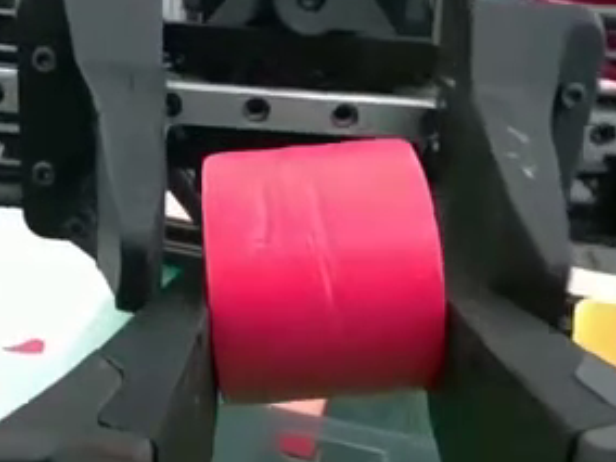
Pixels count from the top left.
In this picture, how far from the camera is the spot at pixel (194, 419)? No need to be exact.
Approximately 80mm
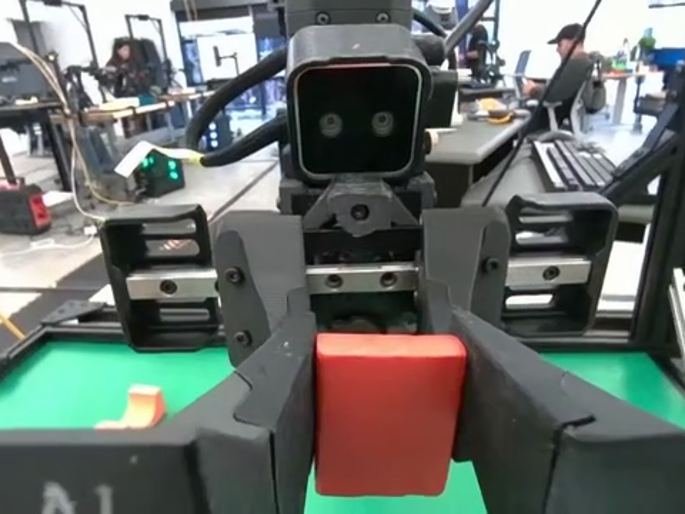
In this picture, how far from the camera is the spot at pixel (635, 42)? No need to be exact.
Approximately 4229mm
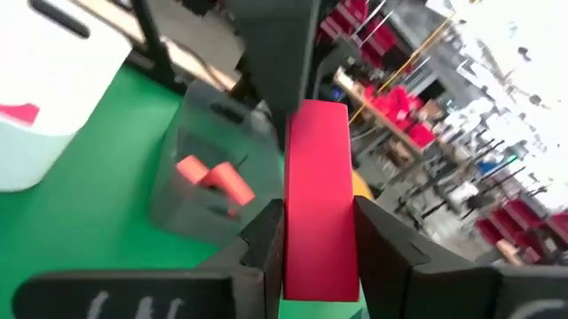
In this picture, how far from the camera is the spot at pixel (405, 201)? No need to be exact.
Approximately 3464mm
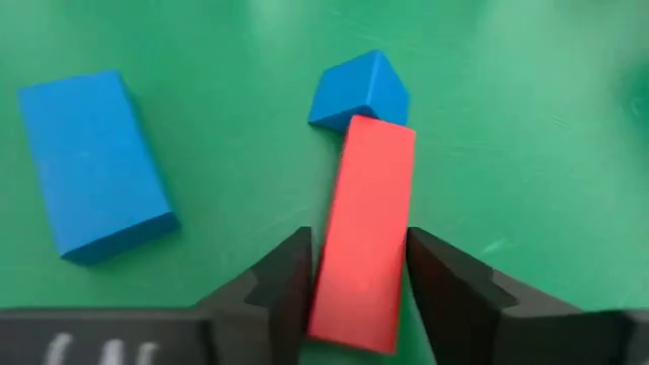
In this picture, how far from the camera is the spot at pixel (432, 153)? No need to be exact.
Approximately 120mm
